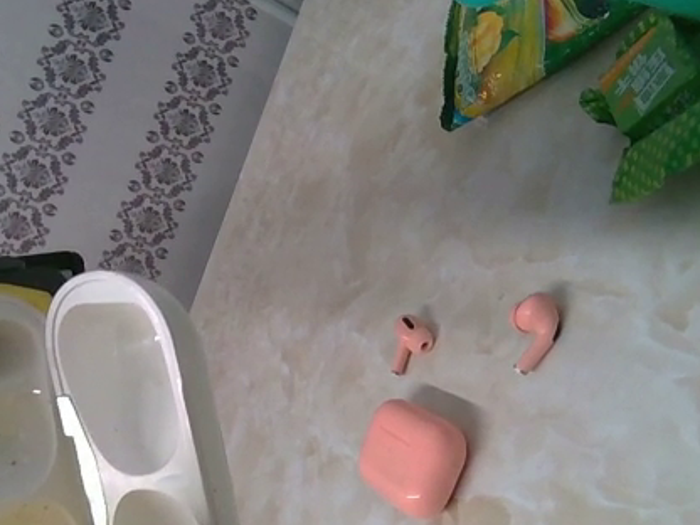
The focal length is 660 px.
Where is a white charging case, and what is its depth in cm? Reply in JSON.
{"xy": [73, 450], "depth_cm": 11.3}
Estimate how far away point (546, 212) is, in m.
0.288
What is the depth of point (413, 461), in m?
0.283
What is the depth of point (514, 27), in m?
0.314
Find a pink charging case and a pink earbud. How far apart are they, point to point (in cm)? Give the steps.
Pink charging case: at (413, 453), depth ≈ 28.5 cm
Pink earbud: at (537, 318), depth ≈ 25.9 cm
Gap in the image plane ≈ 7.2 cm
Depth gap = 28.5 − 25.9 = 2.6 cm
Distance = √(gap in the image plane² + depth gap²) = √(7.2² + 2.6²) = 7.7 cm
